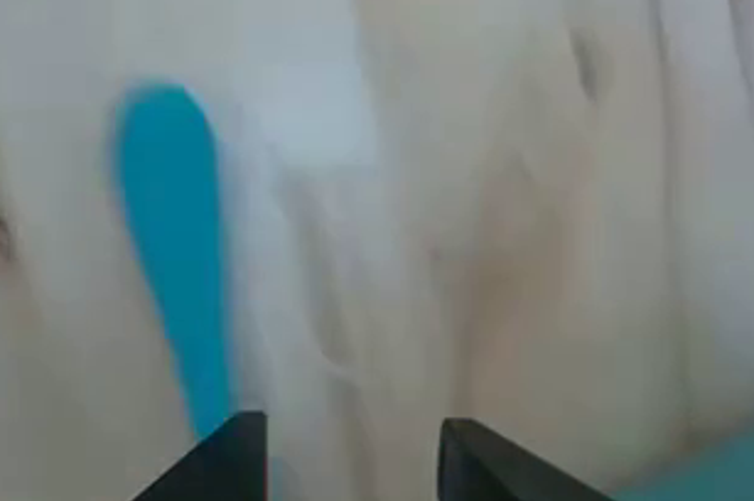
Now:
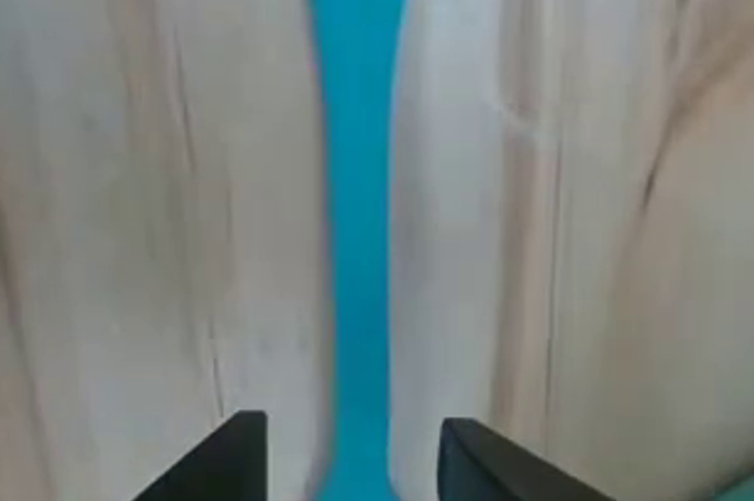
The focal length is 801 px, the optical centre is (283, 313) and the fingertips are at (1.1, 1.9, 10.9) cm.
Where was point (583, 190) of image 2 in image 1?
[404, 409]
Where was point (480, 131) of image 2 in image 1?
[307, 377]
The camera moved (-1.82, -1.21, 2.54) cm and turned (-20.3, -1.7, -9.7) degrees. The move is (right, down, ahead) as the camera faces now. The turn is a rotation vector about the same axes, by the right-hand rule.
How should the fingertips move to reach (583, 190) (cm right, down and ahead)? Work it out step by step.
Match in image 1: (404, 409)
Lens distortion: small
With the camera's turn undone = (404, 409) rotated by (20.3, 1.7, 9.7) degrees = (437, 144)
Shift in x = 437 - 583 = -146 px
Pixels from centre = 437 - 283 = 154 px
Depth = (focal length × move right - pixels from centre × move ahead) / shift = (801 × (-1.82) - 154 × 2.54) / (-146) = (-1457.82 - 391.16) / (-146) = -1848.98 / (-146) = 12.7 cm
Right of the camera = (x - centre x) × depth / focal length = (583 - 283) × 12.7 / 801 = 4.8 cm
Down from the camera = (y - centre y) × depth / focal length = (190 - 313) × 12.7 / 801 = -2.0 cm
From the fingertips = (right, down, depth) - fingertips = (4.8, -2.0, 12.7) - (1.1, 1.9, 10.9) = (3.7, -3.9, 1.8) cm
Between the fingers? no
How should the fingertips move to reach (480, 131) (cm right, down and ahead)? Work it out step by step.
Match in image 1: (307, 377)
Lens distortion: small
With the camera's turn undone = (307, 377) rotated by (20.3, 1.7, 9.7) degrees = (345, 94)
Shift in x = 345 - 480 = -135 px
Pixels from centre = 345 - 283 = 62 px
Depth = (focal length × move right - pixels from centre × move ahead) / shift = (801 × (-1.82) - 62 × 2.54) / (-135) = (-1457.82 - 157.48) / (-135) = -1615.3 / (-135) = 12.0 cm
Right of the camera = (x - centre x) × depth / focal length = (480 - 283) × 12.0 / 801 = 3.0 cm
Down from the camera = (y - centre y) × depth / focal length = (131 - 313) × 12.0 / 801 = -2.7 cm
From the fingertips = (right, down, depth) - fingertips = (3.0, -2.7, 12.0) - (1.1, 1.9, 10.9) = (1.9, -4.6, 1.1) cm
Between the fingers? no
